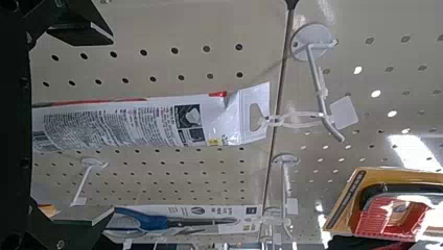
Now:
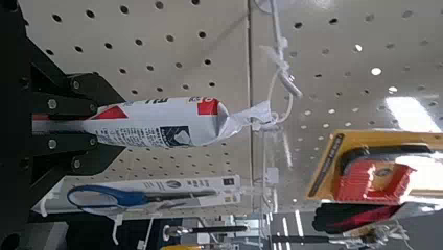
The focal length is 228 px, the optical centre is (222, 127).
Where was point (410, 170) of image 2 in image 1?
[427, 208]
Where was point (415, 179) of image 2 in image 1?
[431, 218]
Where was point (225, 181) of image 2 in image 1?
[248, 210]
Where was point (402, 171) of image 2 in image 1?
[420, 209]
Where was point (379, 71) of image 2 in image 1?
[395, 113]
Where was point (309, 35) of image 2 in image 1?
[335, 80]
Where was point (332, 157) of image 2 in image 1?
[353, 192]
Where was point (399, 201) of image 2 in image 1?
[415, 238]
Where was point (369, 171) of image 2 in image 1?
[388, 207]
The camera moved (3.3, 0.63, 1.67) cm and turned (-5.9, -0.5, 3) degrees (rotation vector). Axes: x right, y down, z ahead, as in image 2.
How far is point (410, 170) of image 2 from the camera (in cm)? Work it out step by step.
Same point in image 1: (427, 208)
Lens distortion: small
Without the rotation = (427, 208) rotated by (5.9, 0.5, -3) degrees = (428, 172)
Parallax in x = 428 - 410 = 18 px
Pixels from centre = 428 - 222 = 206 px
Depth = (focal length * move right - pixels from centre * move ahead) / parallax = (228 * 3.3 - 206 * 1.67) / 18 = (752.4 - 344.02) / 18 = 408.38 / 18 = 22.7 cm
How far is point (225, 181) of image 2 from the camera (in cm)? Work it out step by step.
Same point in image 1: (248, 210)
Lens distortion: small
Without the rotation = (248, 210) rotated by (5.9, 0.5, -3) degrees = (253, 183)
Parallax in x = 253 - 225 = 28 px
Pixels from centre = 253 - 222 = 31 px
Depth = (focal length * move right - pixels from centre * move ahead) / parallax = (228 * 3.3 - 31 * 1.67) / 28 = (752.4 - 51.77) / 28 = 700.63 / 28 = 25.0 cm
